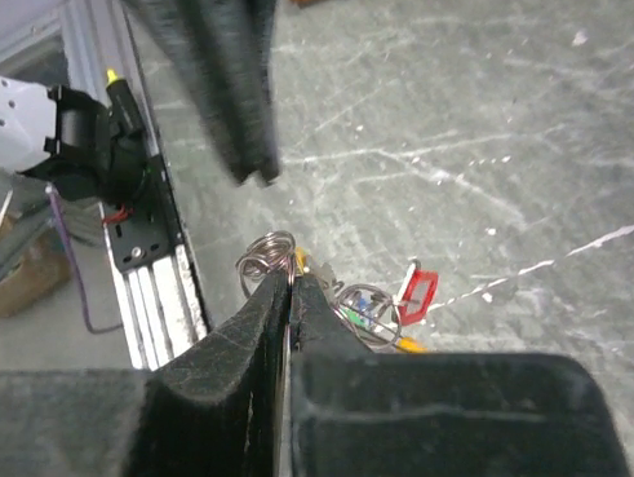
The Euclidean distance from the red tag located at (416, 296) to point (300, 336) measures 15 inches.
The Euclidean distance from point (629, 283) to point (367, 95) measures 12 inches.
The Euclidean distance from point (344, 189) to point (107, 235) measures 11 inches.
The Euclidean distance from point (335, 247) to point (79, 186) measures 10 inches.
Measured from the camera, the red tag located at (416, 296) is 18 inches away.
Of point (107, 235) and point (629, 283), the shallower in depth is point (629, 283).
Point (344, 189) has a depth from the camera of 20 inches.
Depth-wise, of point (300, 336) and point (79, 186), the nearer is point (300, 336).
